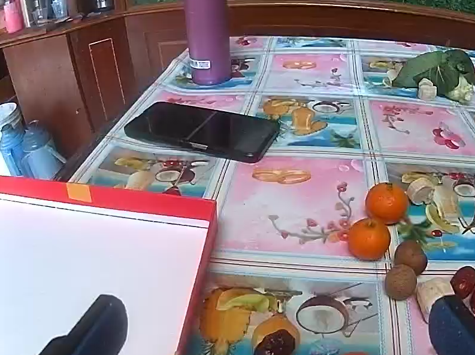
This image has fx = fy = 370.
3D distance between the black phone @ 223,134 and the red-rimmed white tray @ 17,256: 239mm
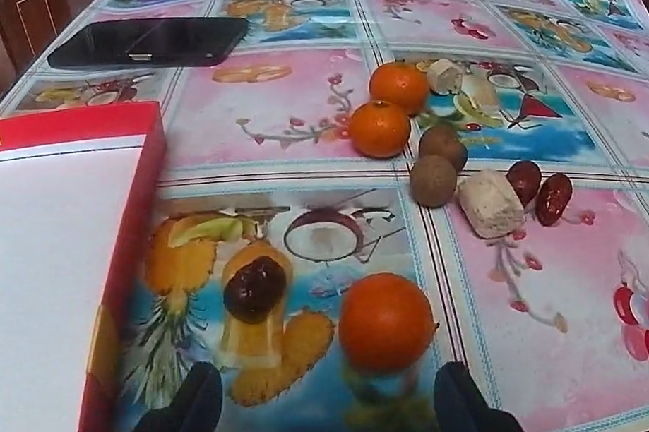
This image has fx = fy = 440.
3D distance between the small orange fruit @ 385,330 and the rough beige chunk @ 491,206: 81mm
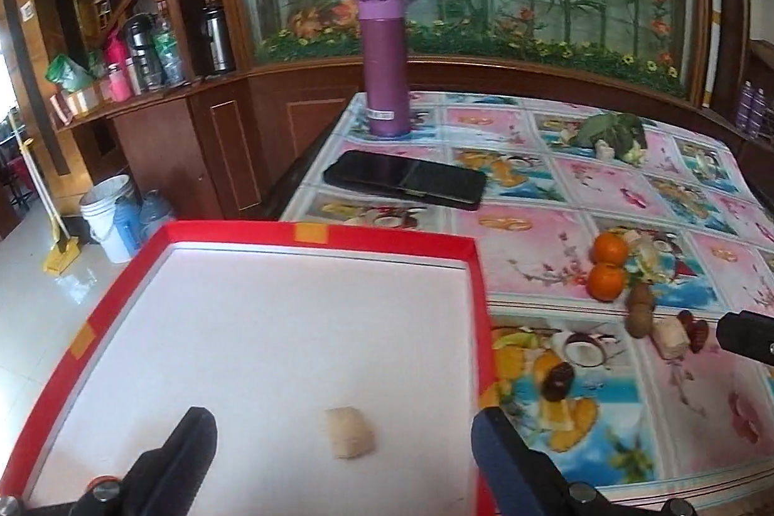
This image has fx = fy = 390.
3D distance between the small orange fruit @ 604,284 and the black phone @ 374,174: 255mm
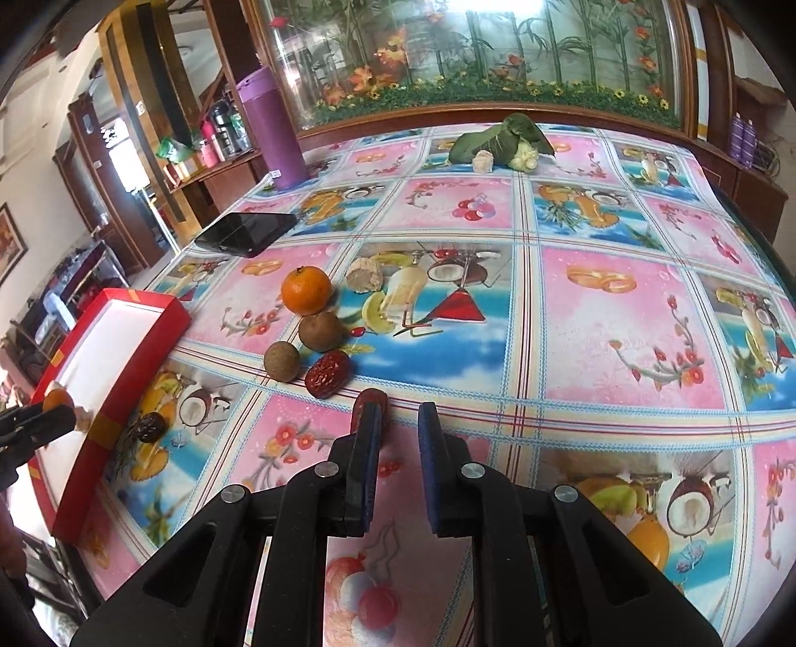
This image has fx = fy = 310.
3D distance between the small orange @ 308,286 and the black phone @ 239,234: 211mm
